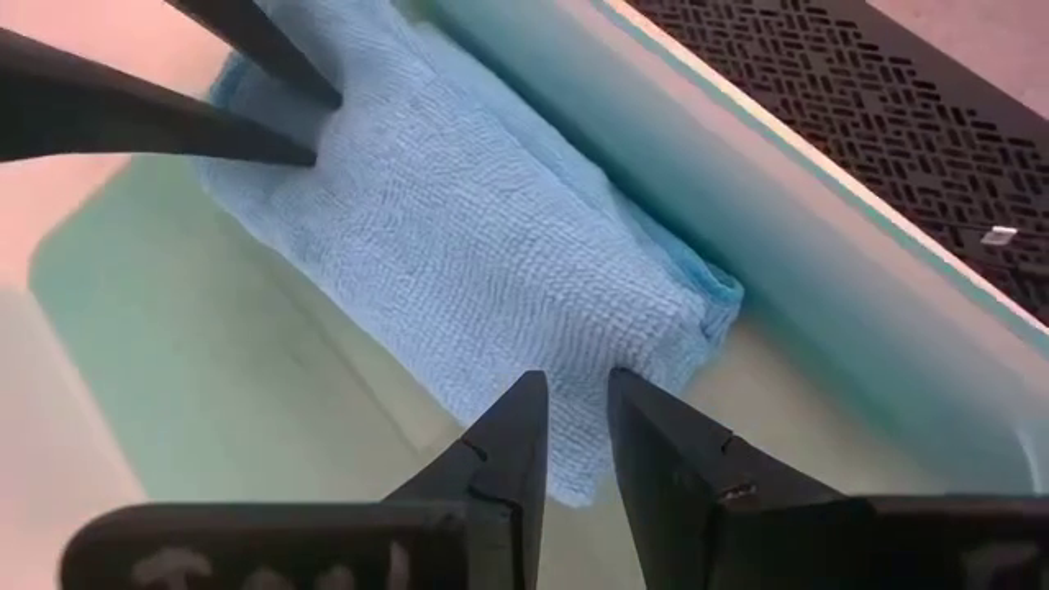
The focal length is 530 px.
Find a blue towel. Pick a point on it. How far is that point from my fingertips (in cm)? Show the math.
Where the fingertips would meet: pixel (578, 388), depth ≈ 10.9 cm
Blue towel: pixel (477, 246), depth ≈ 13.4 cm
Forward = object depth - fingertip depth = 13.4 - 10.9 = 2.5 cm
Right of the fingertips ≈ -2.3 cm
Down from the fingertips ≈ -3.1 cm
Total distance = √(forward² + right² + down²) = √(2.5² + (-2.3)² + (-3.1)²) = 4.6 cm
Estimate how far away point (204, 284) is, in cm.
17.8
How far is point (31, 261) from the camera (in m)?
0.20
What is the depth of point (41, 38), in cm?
22.0
